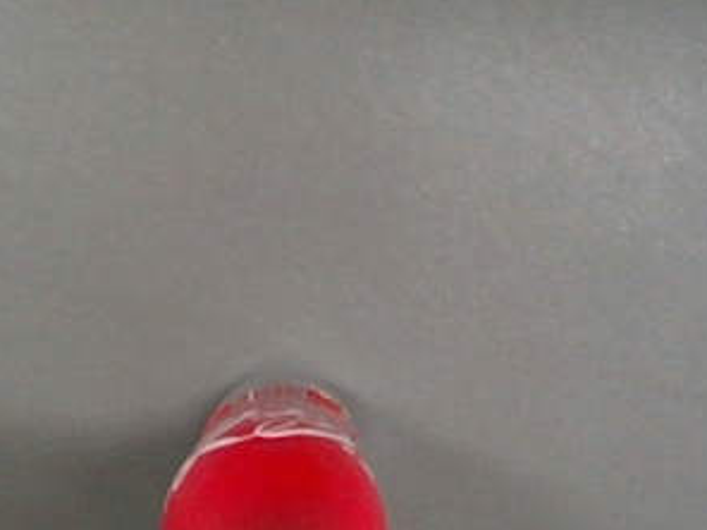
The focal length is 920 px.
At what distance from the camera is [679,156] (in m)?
0.327

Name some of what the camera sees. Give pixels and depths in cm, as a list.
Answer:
- bottle (268, 521): 17.0 cm

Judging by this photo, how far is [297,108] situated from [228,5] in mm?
42

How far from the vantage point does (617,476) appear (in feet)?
1.067

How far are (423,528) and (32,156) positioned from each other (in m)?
0.189

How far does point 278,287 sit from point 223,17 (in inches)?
3.72

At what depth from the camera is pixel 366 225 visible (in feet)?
1.056

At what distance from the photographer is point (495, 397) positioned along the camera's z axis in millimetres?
323

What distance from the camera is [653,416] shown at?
1.069ft

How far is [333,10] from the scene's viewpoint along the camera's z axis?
1.055ft

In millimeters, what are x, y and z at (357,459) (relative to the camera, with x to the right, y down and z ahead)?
(1, 43, 203)

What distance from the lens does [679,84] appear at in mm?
327

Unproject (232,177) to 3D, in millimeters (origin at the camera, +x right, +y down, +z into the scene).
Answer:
(-42, -30, 320)

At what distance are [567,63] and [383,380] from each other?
127mm

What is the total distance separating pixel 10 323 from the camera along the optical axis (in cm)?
31.6
